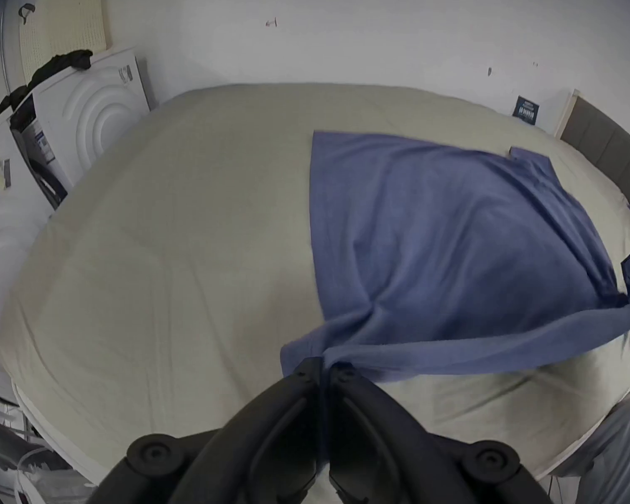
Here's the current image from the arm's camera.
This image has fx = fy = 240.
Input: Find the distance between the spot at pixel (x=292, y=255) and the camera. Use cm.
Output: Depth: 25.6 cm.
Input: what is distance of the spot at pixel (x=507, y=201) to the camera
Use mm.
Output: I'd say 309 mm.
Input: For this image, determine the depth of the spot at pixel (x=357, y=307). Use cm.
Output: It's roughly 21.5 cm from the lens.
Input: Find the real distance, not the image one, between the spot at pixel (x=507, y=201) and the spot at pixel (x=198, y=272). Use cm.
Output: Roughly 47.3 cm.
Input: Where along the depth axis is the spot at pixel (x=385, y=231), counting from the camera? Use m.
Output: I'd estimate 0.273 m.
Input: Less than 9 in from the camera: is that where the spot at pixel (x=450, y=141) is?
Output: No
